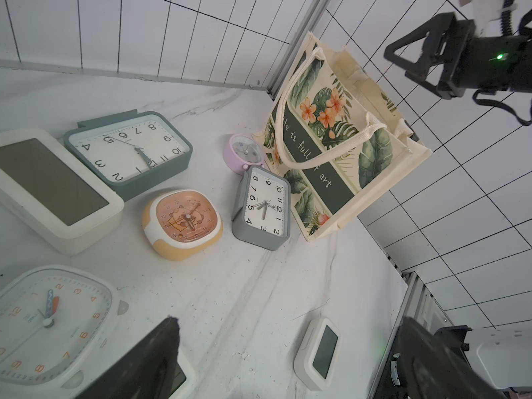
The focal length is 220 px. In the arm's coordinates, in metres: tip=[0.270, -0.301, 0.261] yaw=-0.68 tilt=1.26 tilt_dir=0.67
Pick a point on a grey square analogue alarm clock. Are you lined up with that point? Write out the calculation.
Grey square analogue alarm clock: at (129, 146)
Spot straight below the gripper: (163, 379)
Error right in the picture: about -0.140 m
Error up in the picture: about 0.254 m
Picture right, in the arm's axes = (cos(yaw), sin(yaw)) = (cos(-0.68), sin(-0.68)) = (0.778, -0.629)
Picture up, in the arm's axes = (-sin(yaw), cos(yaw)) = (0.629, 0.778)
Move = error right * picture right + error up * picture up = -0.140 * (0.778, -0.629) + 0.254 * (0.629, 0.778) = (0.051, 0.286) m
Target = tip + move = (0.270, -0.301) + (0.051, 0.286) = (0.321, -0.015) m
Length of the move = sqrt(0.051^2 + 0.286^2) = 0.291 m
Lined up (within 0.02 m)? 0.291 >= 0.02, so no
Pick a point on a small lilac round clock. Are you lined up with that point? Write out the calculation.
Small lilac round clock: at (242, 151)
Spot straight below the gripper: (163, 379)
Error right in the picture: about 0.030 m
Error up in the picture: about 0.353 m
Picture right, in the arm's axes = (cos(yaw), sin(yaw)) = (cos(-0.68), sin(-0.68)) = (0.778, -0.629)
Picture up, in the arm's axes = (-sin(yaw), cos(yaw)) = (0.629, 0.778)
Move = error right * picture right + error up * picture up = 0.030 * (0.778, -0.629) + 0.353 * (0.629, 0.778) = (0.245, 0.256) m
Target = tip + move = (0.270, -0.301) + (0.245, 0.256) = (0.515, -0.045) m
Length of the move = sqrt(0.245^2 + 0.256^2) = 0.354 m
Lined up (within 0.02 m)? 0.354 >= 0.02, so no
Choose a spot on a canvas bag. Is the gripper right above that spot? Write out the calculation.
Canvas bag: at (339, 142)
Spot straight below the gripper: (163, 379)
Error right in the picture: about 0.151 m
Error up in the picture: about 0.302 m
Picture right, in the arm's axes = (cos(yaw), sin(yaw)) = (cos(-0.68), sin(-0.68)) = (0.778, -0.629)
Picture up, in the arm's axes = (-sin(yaw), cos(yaw)) = (0.629, 0.778)
Move = error right * picture right + error up * picture up = 0.151 * (0.778, -0.629) + 0.302 * (0.629, 0.778) = (0.307, 0.140) m
Target = tip + move = (0.270, -0.301) + (0.307, 0.140) = (0.577, -0.161) m
Length of the move = sqrt(0.307^2 + 0.140^2) = 0.337 m
Lined up (within 0.02 m)? 0.337 >= 0.02, so no
